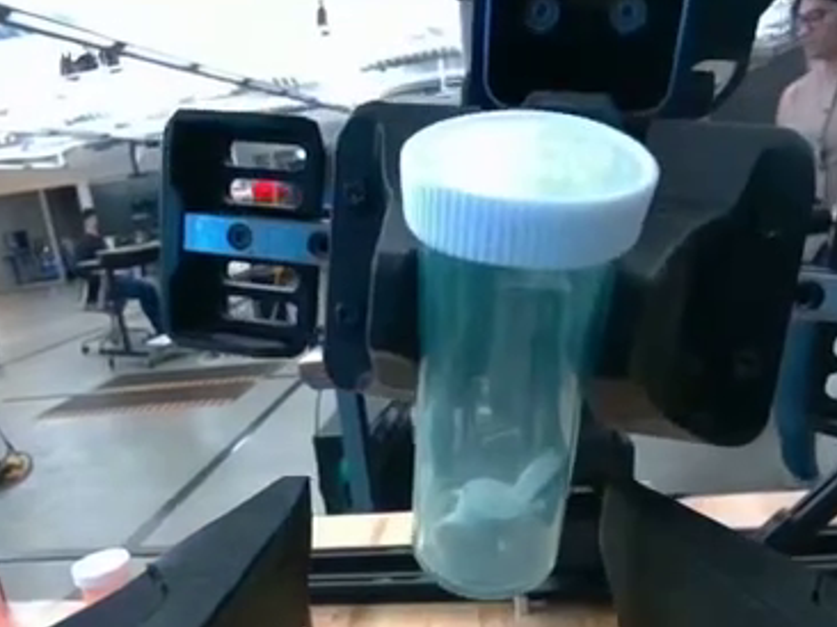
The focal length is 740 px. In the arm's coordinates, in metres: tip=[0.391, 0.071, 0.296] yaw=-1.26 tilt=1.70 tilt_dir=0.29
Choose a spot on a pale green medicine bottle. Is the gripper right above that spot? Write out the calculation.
Pale green medicine bottle: pixel (511, 360)
Spot straight below the gripper: (478, 570)
Error right in the image ≈ 0.007 m
Error up in the image ≈ -0.018 m, ignoring height (the point only appears above the landing spot because of the viewpoint)
Image right, in the arm's axes = (cos(yaw), sin(yaw)) = (cos(-1.26), sin(-1.26)) = (0.306, -0.952)
Image up, in the arm's axes = (-sin(yaw), cos(yaw)) = (0.952, 0.306)
Move = error right × image right + error up × image up = 0.007 × (0.306, -0.952) + (-0.018) × (0.952, 0.306) = (-0.015, -0.012) m
Target = tip + move = (0.391, 0.071) + (-0.015, -0.012) = (0.376, 0.059) m
Distance to move = √((-0.015)² + (-0.012)²) = 0.019 m
Lined up (within 0.02 m)? 0.019 < 0.02, so yes
